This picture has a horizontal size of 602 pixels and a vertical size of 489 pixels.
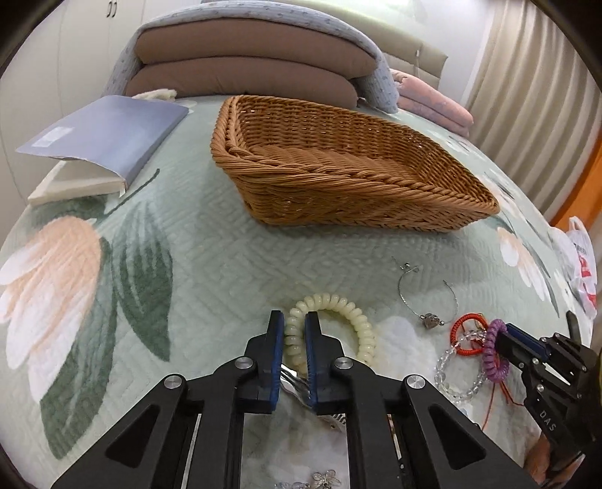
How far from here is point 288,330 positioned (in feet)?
0.400

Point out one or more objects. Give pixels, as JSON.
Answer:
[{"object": "blue book", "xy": [98, 139]}, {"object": "cream coil bracelet", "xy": [353, 315]}, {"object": "empty wicker basket", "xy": [338, 166]}]

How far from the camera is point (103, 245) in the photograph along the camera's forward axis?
0.132 meters

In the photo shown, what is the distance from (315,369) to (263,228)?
0.118m

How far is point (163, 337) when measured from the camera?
108 millimetres

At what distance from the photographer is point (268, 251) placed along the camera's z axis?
160 millimetres

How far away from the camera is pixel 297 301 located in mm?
140

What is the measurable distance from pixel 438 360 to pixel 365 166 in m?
0.221

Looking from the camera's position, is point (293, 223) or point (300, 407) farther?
point (293, 223)

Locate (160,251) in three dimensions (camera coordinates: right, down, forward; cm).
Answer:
(-9.4, -0.4, 14.2)

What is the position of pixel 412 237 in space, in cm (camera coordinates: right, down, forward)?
(11.1, -1.8, 20.3)

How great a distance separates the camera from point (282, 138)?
245 mm

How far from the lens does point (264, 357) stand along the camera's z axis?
0.277ft

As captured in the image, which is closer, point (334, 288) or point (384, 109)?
point (334, 288)

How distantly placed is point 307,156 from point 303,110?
63 mm

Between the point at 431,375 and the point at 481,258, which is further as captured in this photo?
the point at 481,258

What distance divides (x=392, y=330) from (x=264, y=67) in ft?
1.919

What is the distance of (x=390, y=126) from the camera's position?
0.268m
